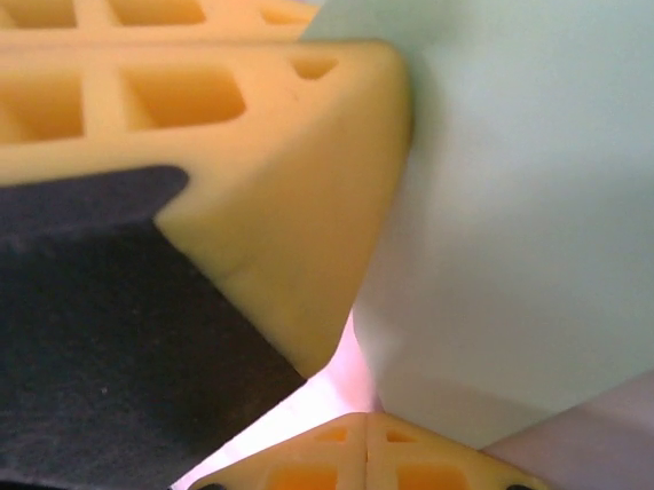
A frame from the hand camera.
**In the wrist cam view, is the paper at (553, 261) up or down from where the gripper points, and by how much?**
1.9 inches up

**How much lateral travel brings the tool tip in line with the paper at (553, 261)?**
0.9 inches right

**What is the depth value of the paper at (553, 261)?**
Approx. 2.2 inches

